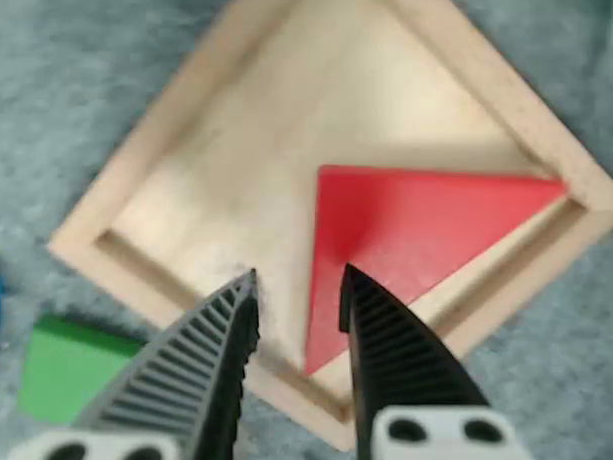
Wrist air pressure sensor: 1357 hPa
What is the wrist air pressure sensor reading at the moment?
It reads 1357 hPa.
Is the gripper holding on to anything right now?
No, its fingers are open with nothing gripped between them.
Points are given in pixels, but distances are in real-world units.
Straight-line distance, the point at column 131, row 186 to the point at column 288, row 128? A rough figure will do. Write numbers in words.
two inches
Would you say the point at column 361, row 74 sits under 10 inches away from the camera?
yes
how far the tray near column 137, row 157 from the red triangle near column 418, row 239
A rough figure will do. Write numbers in words.
three inches
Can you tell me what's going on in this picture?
A black two-fingered gripper is over a pale wooden tray with a flat red triangle in it, on a mottled grey surface with a green piece lying nearby.
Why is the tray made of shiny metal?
It isn't metal; the tray looks like pale wood.
